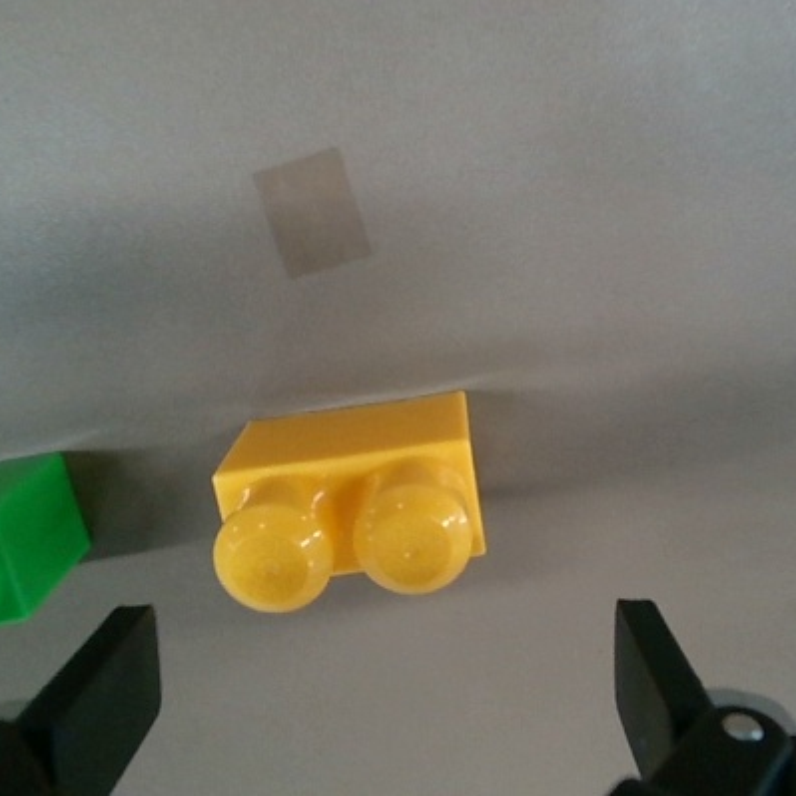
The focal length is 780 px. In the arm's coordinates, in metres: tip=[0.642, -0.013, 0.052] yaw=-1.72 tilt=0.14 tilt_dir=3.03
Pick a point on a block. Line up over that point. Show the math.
Block: at (328, 495)
Spot straight below the gripper: (392, 597)
Gap right in the picture ≈ -0.016 m
Gap up in the picture ≈ 0.017 m
Picture right, in the arm's axes = (cos(yaw), sin(yaw)) = (cos(-1.72), sin(-1.72)) = (-0.149, -0.989)
Picture up, in the arm's axes = (-sin(yaw), cos(yaw)) = (0.989, -0.149)
Move = gap right × picture right + gap up × picture up = -0.016 × (-0.149, -0.989) + 0.017 × (0.989, -0.149) = (0.019, 0.013) m
Goal = tip + move = (0.642, -0.013) + (0.019, 0.013) = (0.661, 0.000) m
Distance to move = √(0.019² + 0.013²) = 0.023 m
Lined up before the move (within 0.02 m)? 0.023 ≥ 0.02, so no
